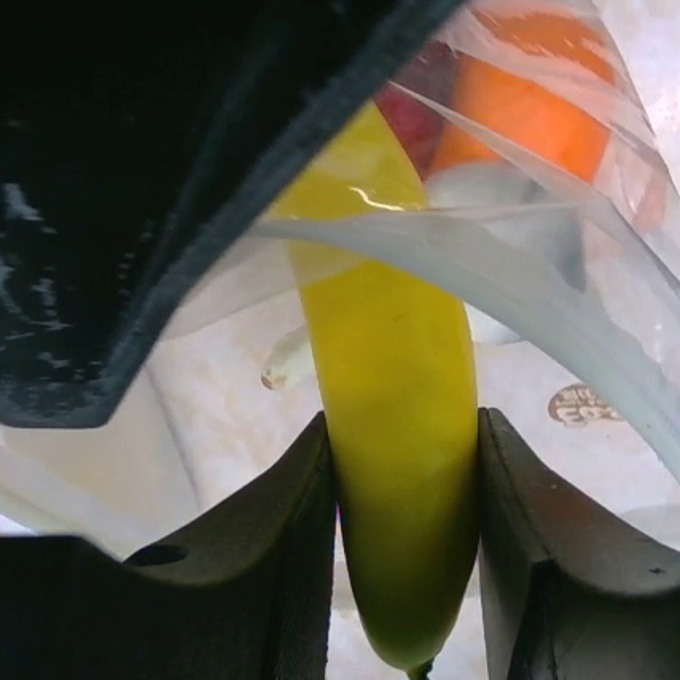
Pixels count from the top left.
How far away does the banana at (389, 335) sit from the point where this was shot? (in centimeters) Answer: 12.0
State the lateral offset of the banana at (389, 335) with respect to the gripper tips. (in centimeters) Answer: 0.4 left
